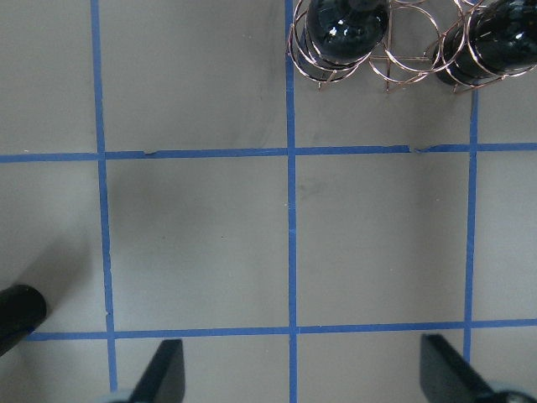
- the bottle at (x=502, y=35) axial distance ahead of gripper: 8.0 inches
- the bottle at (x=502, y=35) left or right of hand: right
